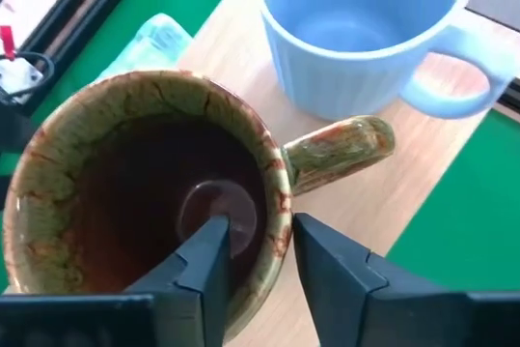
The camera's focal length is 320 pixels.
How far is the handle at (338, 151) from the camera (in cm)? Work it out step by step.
True span ≈ 2.2 cm
Edge pixels: (328, 125), (348, 175)
Apparent span = √((348 − 328)² + (175 − 125)²) = 54 px
Distance from the camera = focal length × true span / apparent span = 320 × 2.2 / 54 = 13.0 cm
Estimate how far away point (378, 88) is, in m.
0.151
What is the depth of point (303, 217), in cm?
10.1
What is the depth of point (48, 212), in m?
0.119
